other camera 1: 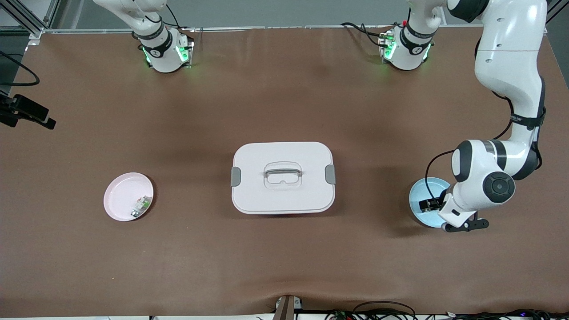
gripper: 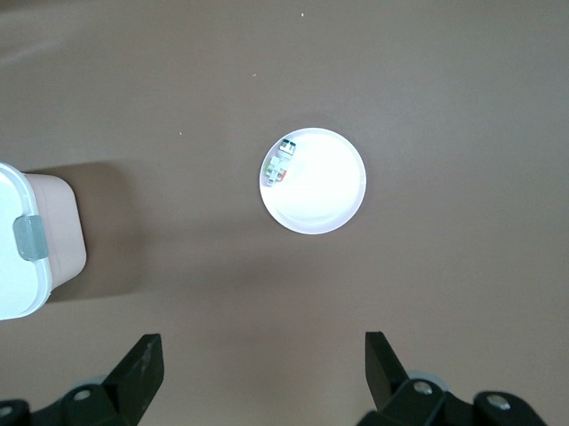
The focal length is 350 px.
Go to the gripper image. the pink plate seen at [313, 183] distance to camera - 61.0 centimeters
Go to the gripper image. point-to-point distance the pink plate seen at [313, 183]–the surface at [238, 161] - 14.0 centimeters
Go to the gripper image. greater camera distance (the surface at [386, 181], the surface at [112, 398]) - The surface at [386, 181]
